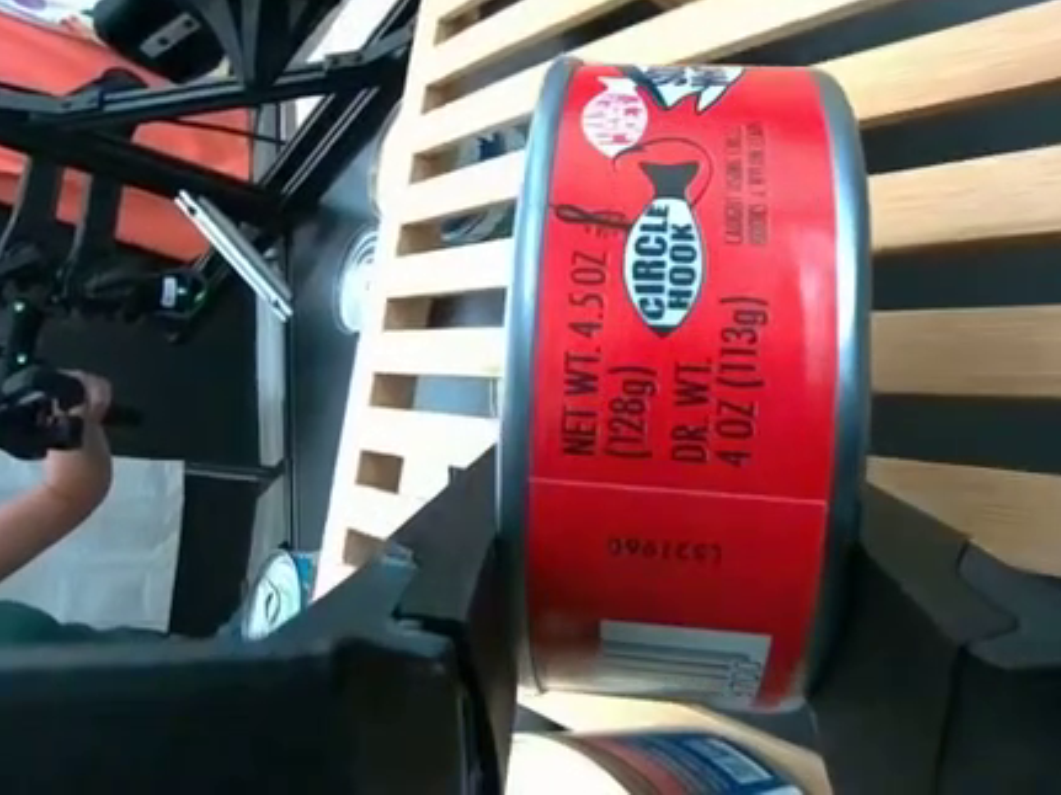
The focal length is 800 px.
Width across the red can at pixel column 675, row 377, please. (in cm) Approximately 3.6 centimetres.
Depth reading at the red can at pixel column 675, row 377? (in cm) 7.8 centimetres, roughly.
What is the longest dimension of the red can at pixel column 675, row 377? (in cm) It's about 7.3 centimetres long.
